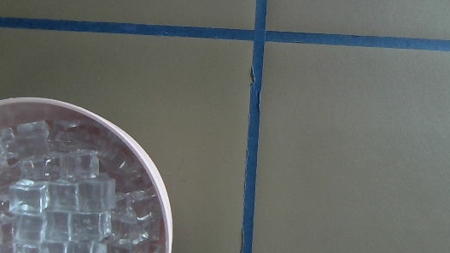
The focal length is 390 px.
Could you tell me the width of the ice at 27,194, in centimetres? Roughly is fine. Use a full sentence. From the image, the width of the ice at 27,194 is estimated at 3 centimetres.
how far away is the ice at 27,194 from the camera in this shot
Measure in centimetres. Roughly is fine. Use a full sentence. Along the camera's viewing axis, the ice at 27,194 is 31 centimetres out.
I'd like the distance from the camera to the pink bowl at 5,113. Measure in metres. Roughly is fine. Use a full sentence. Measured from the camera, the pink bowl at 5,113 is 0.29 metres away.
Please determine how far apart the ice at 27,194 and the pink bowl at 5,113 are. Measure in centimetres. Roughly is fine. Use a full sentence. The segment joining the ice at 27,194 and the pink bowl at 5,113 has a length of 7 centimetres.
